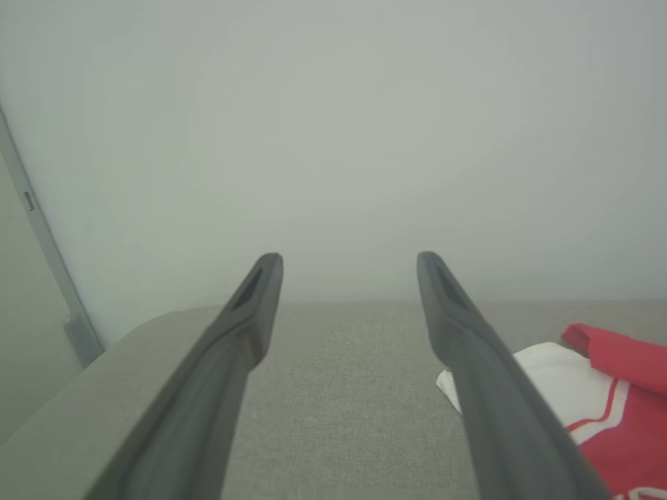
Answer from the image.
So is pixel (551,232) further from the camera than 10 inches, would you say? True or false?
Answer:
True.
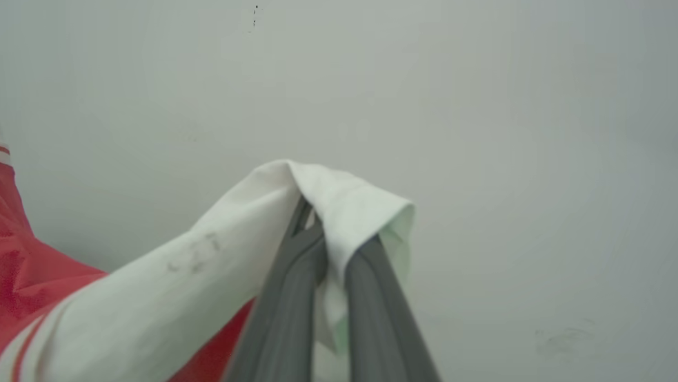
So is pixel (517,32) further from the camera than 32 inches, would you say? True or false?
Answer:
False.
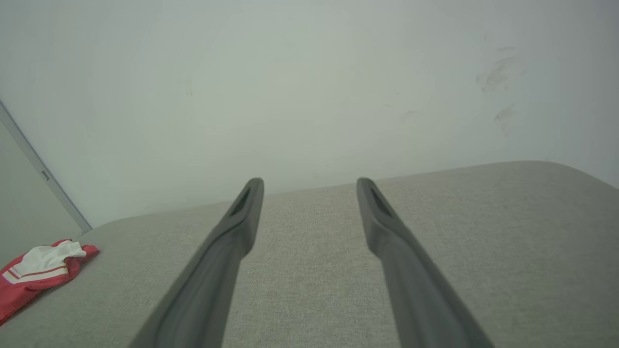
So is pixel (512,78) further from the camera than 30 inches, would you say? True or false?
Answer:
False.
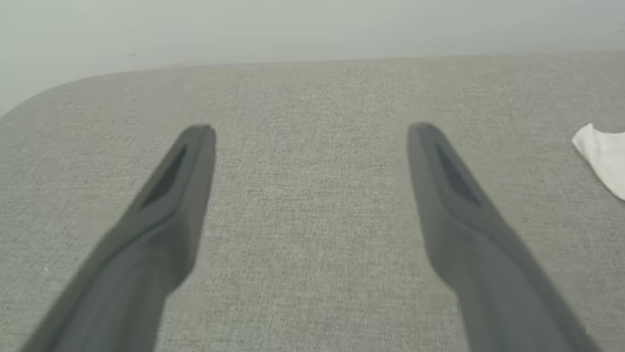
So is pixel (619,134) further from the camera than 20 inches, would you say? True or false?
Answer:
False.
